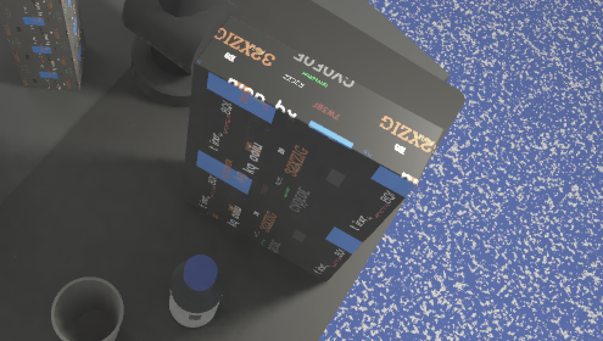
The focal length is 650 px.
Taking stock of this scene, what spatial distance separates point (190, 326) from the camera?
669mm

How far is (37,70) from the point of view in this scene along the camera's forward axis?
2.396 ft

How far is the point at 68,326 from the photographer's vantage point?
628mm

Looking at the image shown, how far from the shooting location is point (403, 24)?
1790 millimetres

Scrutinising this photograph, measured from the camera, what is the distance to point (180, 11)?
2.209 feet

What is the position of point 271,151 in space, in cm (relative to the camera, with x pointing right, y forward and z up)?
(-2.7, 55.1, 1.6)

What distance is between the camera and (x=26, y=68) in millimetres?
727

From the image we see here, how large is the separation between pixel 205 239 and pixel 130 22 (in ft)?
0.847

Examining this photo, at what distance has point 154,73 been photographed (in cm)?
76.6

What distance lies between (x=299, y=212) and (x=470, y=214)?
1.045 metres

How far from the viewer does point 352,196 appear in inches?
21.59

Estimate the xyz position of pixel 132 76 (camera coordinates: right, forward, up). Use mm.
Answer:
(-214, 798, 119)

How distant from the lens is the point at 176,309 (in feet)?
2.071

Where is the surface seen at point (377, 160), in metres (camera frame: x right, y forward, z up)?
(0.055, 0.491, 0.008)
